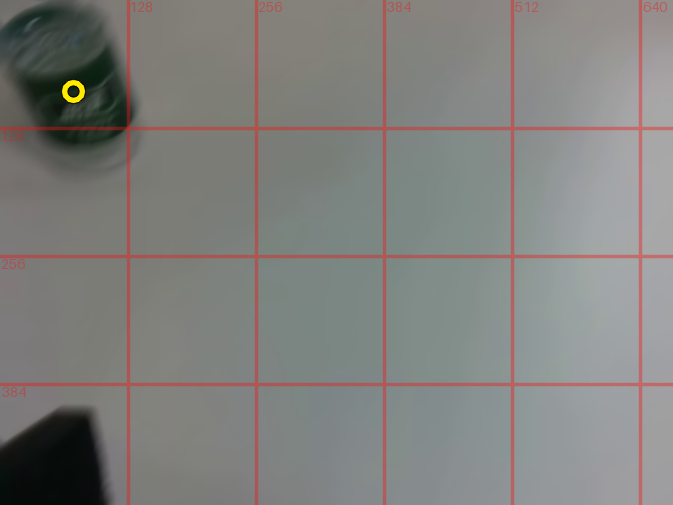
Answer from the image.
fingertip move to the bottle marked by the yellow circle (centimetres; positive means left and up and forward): (+18.1, +1.1, +32.4)
